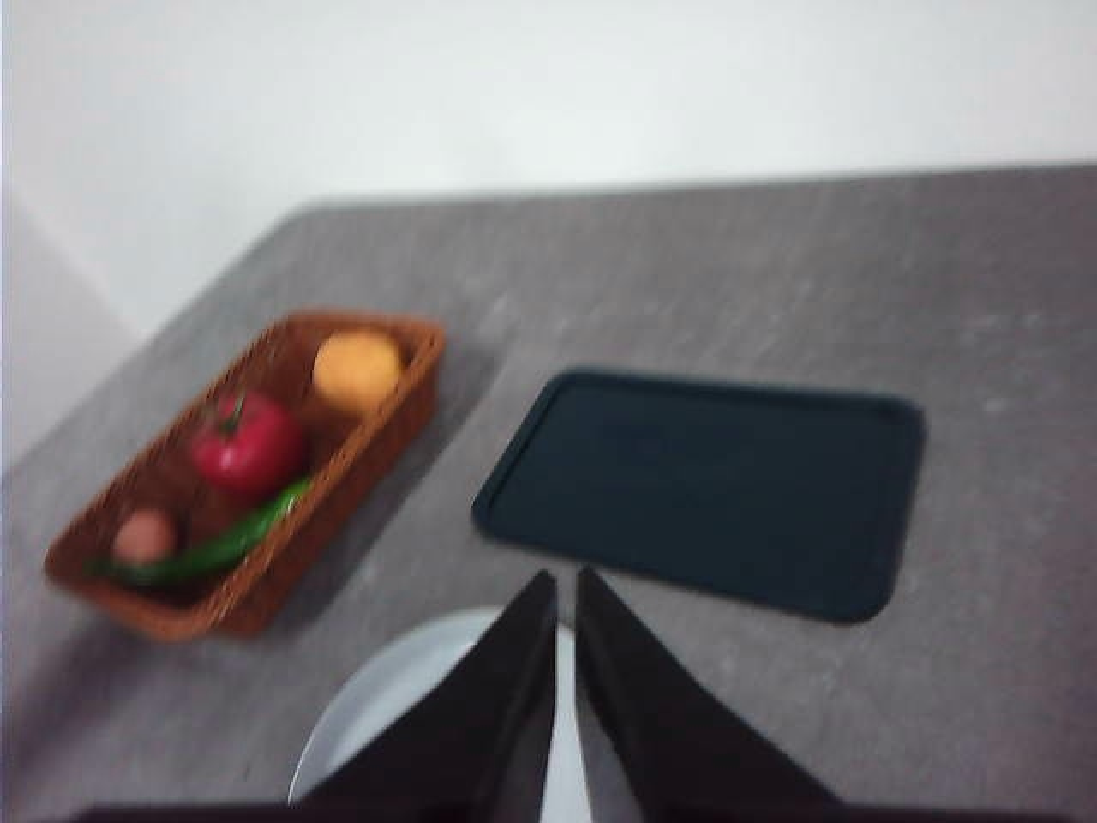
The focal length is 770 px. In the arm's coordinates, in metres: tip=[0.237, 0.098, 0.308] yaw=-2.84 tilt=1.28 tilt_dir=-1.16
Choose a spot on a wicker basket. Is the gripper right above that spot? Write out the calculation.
Wicker basket: at (352, 453)
Spot straight below the gripper: below the picture
Offset right in the picture ≈ -0.219 m
Offset up in the picture ≈ 0.310 m
Picture right, in the arm's axes = (cos(yaw), sin(yaw)) = (cos(-2.84), sin(-2.84)) = (-0.955, -0.297)
Picture up, in the arm's axes = (-sin(yaw), cos(yaw)) = (0.297, -0.955)
Move = offset right × picture right + offset up × picture up = -0.219 × (-0.955, -0.297) + 0.310 × (0.297, -0.955) = (0.301, -0.231) m
Target = tip + move = (0.237, 0.098) + (0.301, -0.231) = (0.538, -0.133) m
Distance to move = √(0.301² + (-0.231)²) = 0.379 m
Lined up (within 0.02 m)? 0.379 ≥ 0.02, so no
